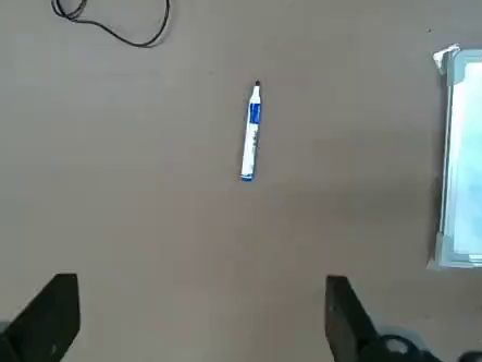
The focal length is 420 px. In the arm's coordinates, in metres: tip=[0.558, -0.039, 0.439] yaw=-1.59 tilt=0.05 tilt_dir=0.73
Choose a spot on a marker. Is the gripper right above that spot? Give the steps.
Marker: pixel (255, 100)
Going straight down, the gripper lands at: (236, 151)
Gap right in the picture ≈ 0.026 m
Gap up in the picture ≈ 0.071 m
Picture right, in the arm's axes = (cos(yaw), sin(yaw)) = (cos(-1.59), sin(-1.59)) = (-0.019, -1.000)
Picture up, in the arm's axes = (-sin(yaw), cos(yaw)) = (1.000, -0.019)
Move = gap right × picture right + gap up × picture up = 0.026 × (-0.019, -1.000) + 0.071 × (1.000, -0.019) = (0.071, -0.027) m
Goal = tip + move = (0.558, -0.039) + (0.071, -0.027) = (0.629, -0.066) m
Distance to move = √(0.071² + (-0.027)²) = 0.076 m
Lined up (within 0.02 m)? 0.076 ≥ 0.02, so no
